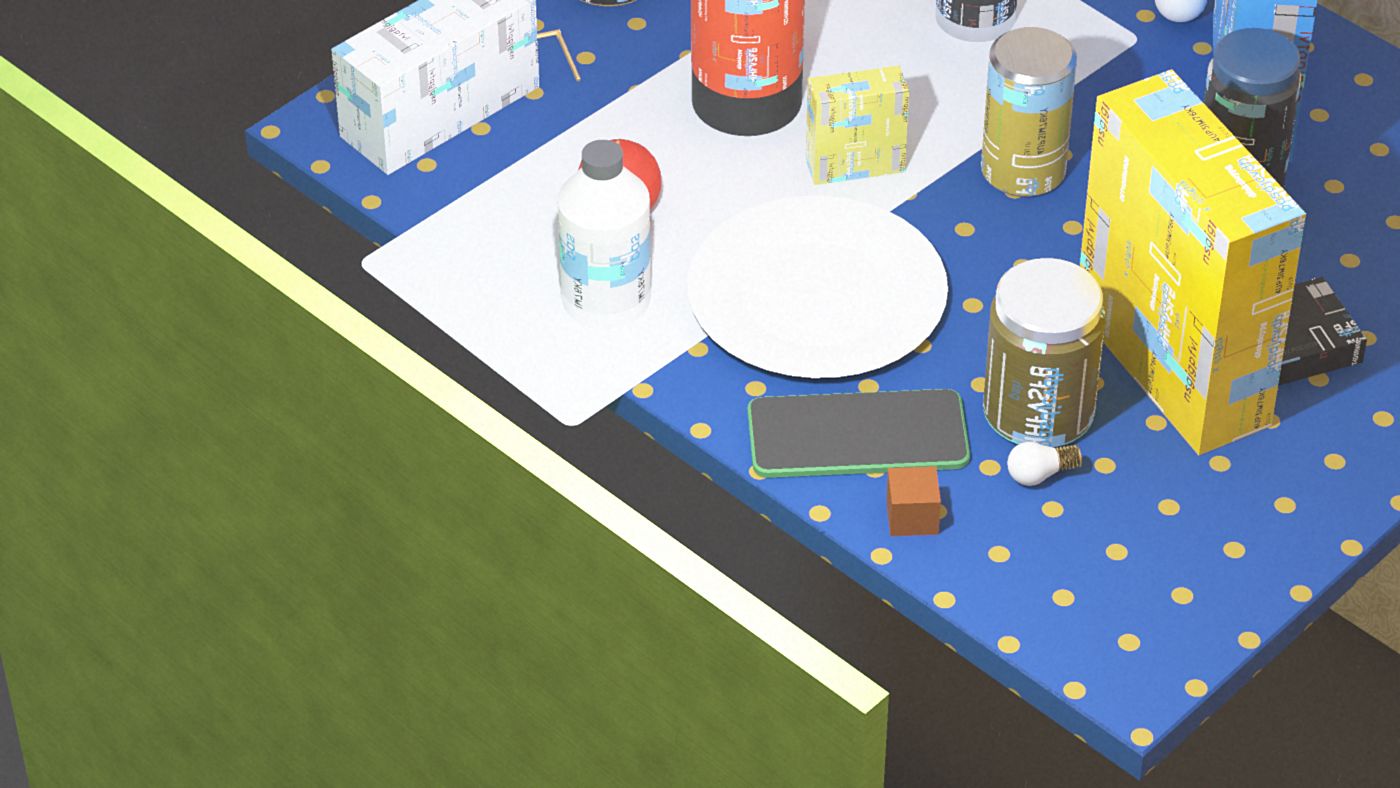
Find the depth of the box at (432, 74).

2.80 meters

Find the real distance, not the image one, between the can at (1028, 111) and the bottle at (604, 240).

0.35 meters

I'm checking: the bottle at (604, 240) further than 6.2 meters from the camera?

no

